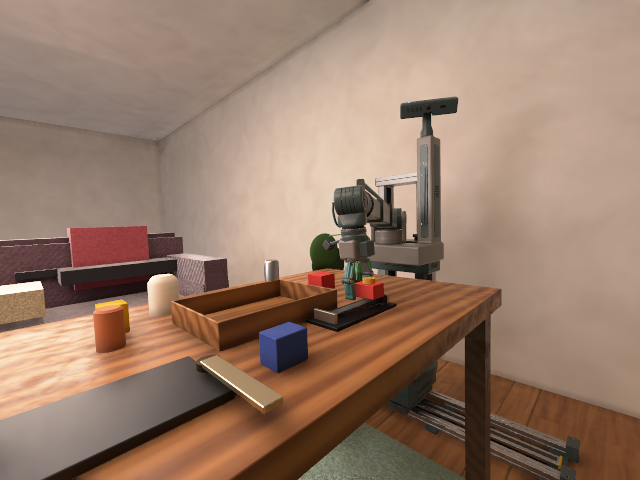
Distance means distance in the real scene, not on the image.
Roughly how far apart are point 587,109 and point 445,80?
0.796 m

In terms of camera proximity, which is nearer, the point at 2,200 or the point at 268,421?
the point at 268,421

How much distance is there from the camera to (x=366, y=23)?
91.38 inches

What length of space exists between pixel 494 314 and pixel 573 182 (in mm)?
848

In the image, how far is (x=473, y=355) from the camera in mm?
849

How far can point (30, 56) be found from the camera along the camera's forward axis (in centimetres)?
286.9

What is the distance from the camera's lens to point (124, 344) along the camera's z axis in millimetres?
528

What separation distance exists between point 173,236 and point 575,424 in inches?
120.23

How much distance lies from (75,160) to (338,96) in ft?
15.889

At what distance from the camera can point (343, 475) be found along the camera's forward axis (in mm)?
1121

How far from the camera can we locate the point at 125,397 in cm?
34.8

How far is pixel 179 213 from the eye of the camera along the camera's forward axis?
5295 millimetres

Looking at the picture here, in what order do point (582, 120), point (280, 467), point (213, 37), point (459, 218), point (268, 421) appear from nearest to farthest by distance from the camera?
point (280, 467), point (268, 421), point (582, 120), point (459, 218), point (213, 37)

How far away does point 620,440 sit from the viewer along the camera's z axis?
4.196 ft

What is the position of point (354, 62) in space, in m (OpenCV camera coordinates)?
(0.285, -1.464, 2.425)

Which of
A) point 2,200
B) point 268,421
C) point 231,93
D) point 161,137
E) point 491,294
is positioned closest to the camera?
point 268,421

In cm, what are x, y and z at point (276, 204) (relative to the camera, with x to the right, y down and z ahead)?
(-48.6, -39.7, 328.6)

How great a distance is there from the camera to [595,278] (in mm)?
1487

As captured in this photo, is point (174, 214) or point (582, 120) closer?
point (582, 120)

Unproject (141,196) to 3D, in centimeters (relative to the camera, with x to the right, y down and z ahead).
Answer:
(-340.3, -82.9, 560.5)

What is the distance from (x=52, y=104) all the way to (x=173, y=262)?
3462 mm

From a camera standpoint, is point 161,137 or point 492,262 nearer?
point 492,262

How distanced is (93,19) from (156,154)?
365.1 cm
